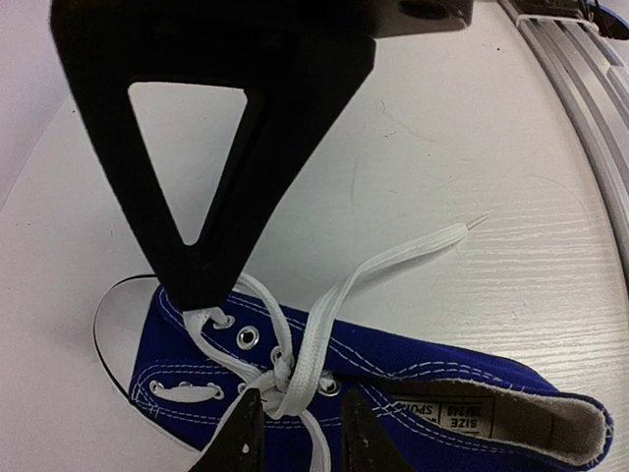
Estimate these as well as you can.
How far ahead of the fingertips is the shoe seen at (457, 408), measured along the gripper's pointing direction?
~1.3 cm.
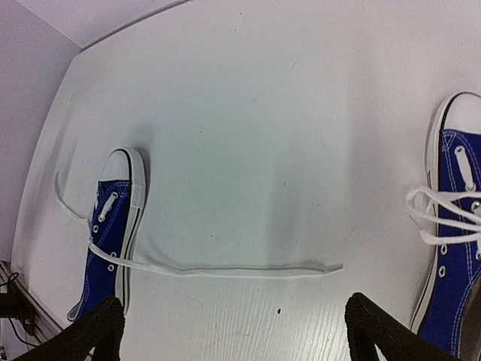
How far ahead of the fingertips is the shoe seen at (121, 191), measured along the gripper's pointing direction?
~21.2 cm.
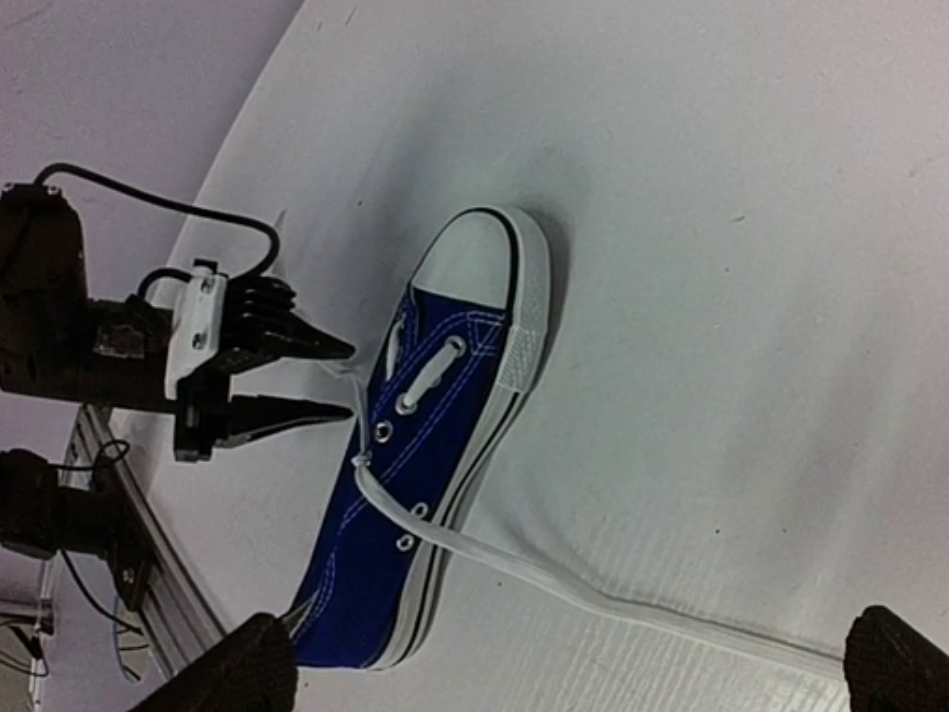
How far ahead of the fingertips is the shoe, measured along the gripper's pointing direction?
~18.5 cm.
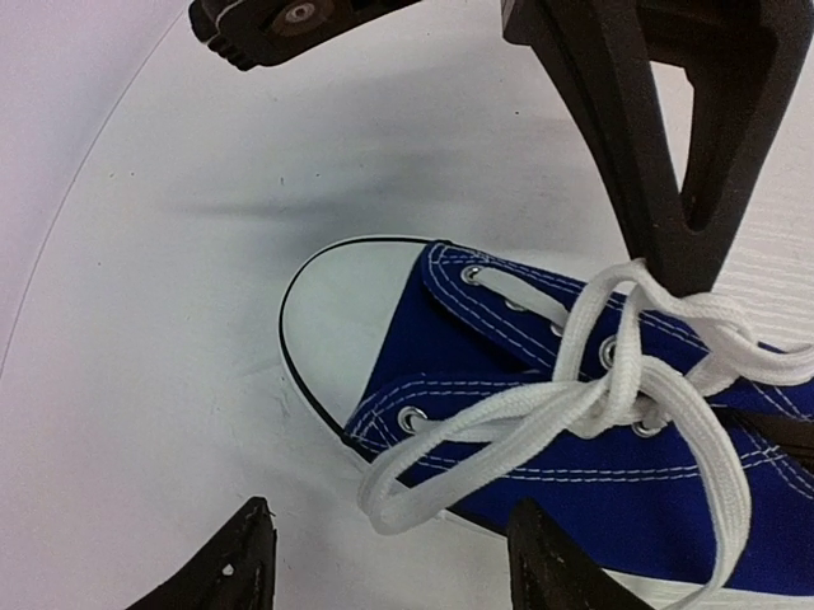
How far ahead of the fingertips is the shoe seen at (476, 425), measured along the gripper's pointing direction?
~2.7 cm.
